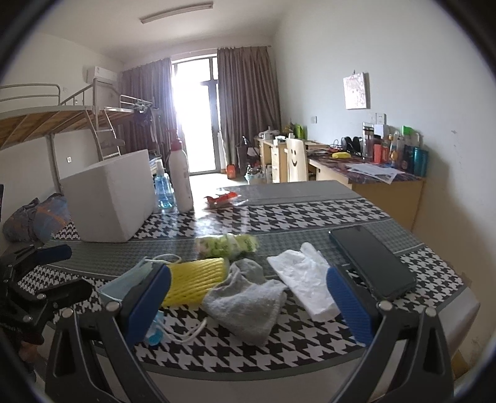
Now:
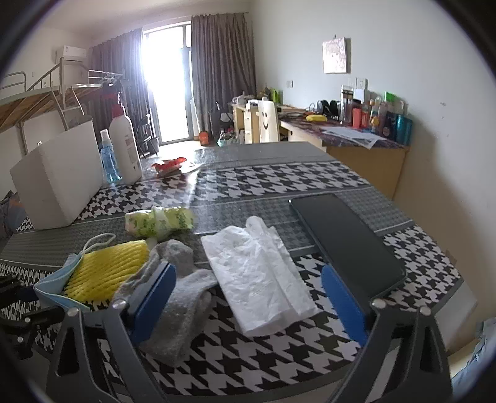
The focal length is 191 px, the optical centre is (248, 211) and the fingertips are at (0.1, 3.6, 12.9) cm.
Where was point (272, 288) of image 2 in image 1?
[327, 288]
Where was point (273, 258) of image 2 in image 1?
[325, 270]
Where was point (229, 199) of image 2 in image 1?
[281, 230]
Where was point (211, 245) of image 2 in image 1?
[276, 263]
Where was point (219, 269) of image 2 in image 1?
[287, 278]
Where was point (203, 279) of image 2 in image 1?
[277, 284]
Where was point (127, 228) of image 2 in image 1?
[198, 249]
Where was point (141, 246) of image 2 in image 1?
[221, 262]
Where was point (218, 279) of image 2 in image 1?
[288, 284]
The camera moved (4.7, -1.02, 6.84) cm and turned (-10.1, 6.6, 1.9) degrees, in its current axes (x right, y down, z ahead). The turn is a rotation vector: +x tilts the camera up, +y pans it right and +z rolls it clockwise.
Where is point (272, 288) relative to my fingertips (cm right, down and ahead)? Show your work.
In image 1: (327, 288)
Lens distortion: too large to triangulate
Depth by eye ≈ 13.1 cm
Right of the camera ≈ 1.8 cm
Down from the camera ≈ 5.6 cm
From the fingertips = (right, down, depth) - fingertips = (1.8, 5.6, 13.1) - (0.1, 3.6, 12.9) = (1.7, 2.0, 0.2) cm
Would closing now pinch that exact spot? no
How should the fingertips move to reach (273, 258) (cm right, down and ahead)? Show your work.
In image 1: (325, 270)
Lens distortion: too large to triangulate
Depth by eye ≈ 15.2 cm
Right of the camera ≈ 2.1 cm
Down from the camera ≈ 3.9 cm
From the fingertips = (right, down, depth) - fingertips = (2.1, 3.9, 15.2) - (0.1, 3.6, 12.9) = (2.0, 0.3, 2.3) cm
Would closing now pinch that exact spot? no
